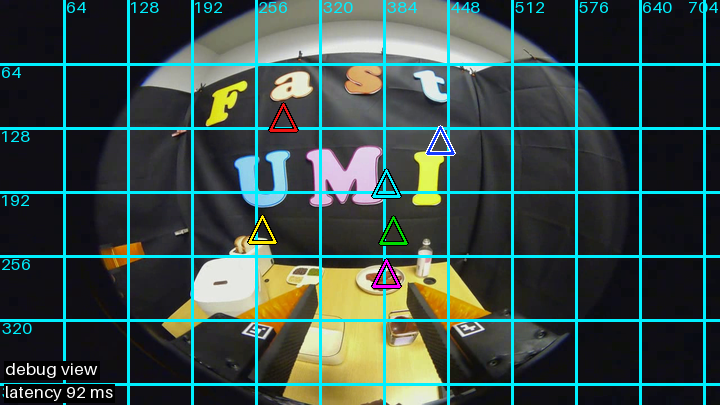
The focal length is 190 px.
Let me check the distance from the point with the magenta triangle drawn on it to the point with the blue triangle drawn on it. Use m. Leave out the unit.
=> 0.802
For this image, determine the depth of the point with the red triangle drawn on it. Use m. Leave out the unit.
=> 0.740
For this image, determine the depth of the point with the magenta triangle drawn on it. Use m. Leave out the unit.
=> 0.744
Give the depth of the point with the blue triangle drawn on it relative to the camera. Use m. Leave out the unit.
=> 0.842
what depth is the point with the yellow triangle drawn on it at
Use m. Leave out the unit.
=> 0.872
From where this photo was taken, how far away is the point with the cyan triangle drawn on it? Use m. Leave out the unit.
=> 0.862
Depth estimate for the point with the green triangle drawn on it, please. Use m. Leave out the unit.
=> 0.908
